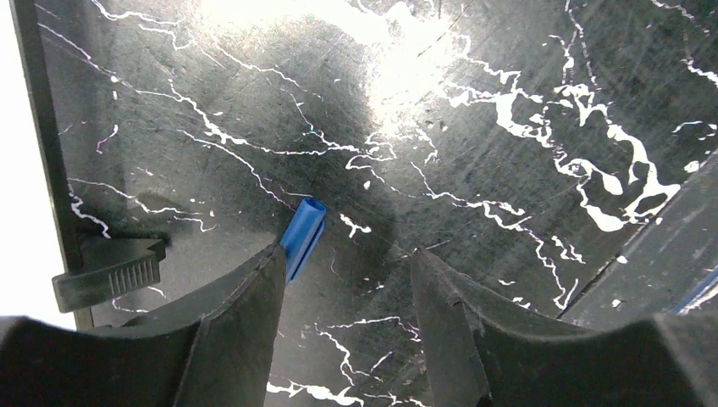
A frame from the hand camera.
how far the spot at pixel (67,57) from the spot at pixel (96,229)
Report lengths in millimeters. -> Around 65 mm, point to point.
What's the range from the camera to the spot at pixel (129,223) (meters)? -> Close to 0.149 m.
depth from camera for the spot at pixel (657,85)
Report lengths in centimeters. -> Estimated at 15.9 cm.
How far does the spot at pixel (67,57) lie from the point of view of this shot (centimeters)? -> Depth: 12.3 cm.
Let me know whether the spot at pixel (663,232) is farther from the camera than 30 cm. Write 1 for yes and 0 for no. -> 0
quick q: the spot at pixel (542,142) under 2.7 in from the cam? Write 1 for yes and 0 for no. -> 0
